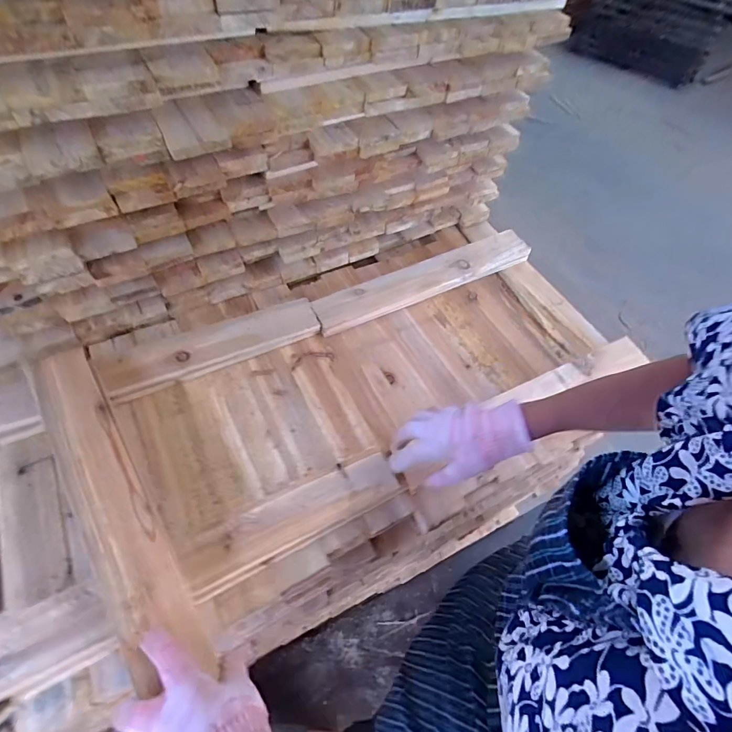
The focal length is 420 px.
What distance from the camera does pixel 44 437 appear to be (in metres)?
0.595

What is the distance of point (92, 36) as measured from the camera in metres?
0.405

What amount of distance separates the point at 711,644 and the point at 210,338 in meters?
0.688

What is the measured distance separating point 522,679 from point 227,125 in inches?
25.31

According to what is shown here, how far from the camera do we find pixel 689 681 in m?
0.166

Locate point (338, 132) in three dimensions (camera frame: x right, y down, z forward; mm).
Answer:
(-41, -359, 640)

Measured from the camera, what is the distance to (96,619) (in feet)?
1.531

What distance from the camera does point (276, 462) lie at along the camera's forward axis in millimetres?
626

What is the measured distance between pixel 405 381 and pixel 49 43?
1.955 ft

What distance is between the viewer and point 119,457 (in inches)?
20.97

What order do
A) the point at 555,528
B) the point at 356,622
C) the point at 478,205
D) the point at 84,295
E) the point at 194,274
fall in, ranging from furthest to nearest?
1. the point at 356,622
2. the point at 478,205
3. the point at 194,274
4. the point at 84,295
5. the point at 555,528

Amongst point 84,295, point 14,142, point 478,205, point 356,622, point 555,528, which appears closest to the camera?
point 555,528

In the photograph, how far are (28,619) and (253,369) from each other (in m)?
0.411

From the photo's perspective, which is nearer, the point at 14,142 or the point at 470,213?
the point at 14,142

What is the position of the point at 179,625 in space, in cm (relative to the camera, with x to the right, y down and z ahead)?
(-19.8, 27.6, 44.3)

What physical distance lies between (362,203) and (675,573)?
27.11 inches

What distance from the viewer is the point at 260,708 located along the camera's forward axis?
0.380m

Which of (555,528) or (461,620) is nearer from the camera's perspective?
(555,528)

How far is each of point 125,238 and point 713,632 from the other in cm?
69.3

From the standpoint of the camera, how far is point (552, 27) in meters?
0.658

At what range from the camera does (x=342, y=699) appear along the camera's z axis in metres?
1.039

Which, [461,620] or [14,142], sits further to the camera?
[461,620]

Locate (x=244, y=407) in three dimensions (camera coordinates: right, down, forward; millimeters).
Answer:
(-195, 66, 667)
